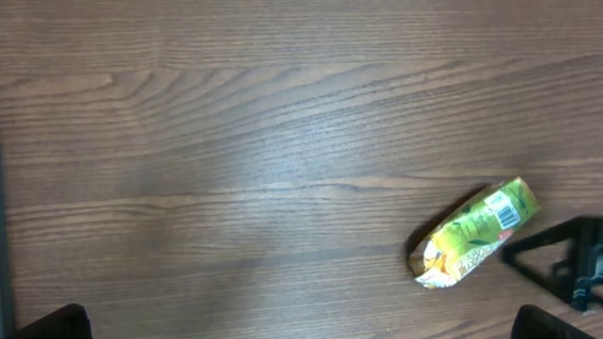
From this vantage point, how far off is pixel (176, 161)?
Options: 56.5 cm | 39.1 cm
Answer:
39.1 cm
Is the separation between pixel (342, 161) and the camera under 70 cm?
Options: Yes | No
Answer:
Yes
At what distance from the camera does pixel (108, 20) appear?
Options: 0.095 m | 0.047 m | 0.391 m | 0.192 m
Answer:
0.391 m
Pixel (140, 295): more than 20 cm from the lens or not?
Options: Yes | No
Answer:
Yes
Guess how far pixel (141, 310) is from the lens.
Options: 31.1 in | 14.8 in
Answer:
14.8 in
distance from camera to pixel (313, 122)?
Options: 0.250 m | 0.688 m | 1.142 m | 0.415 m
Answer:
0.415 m
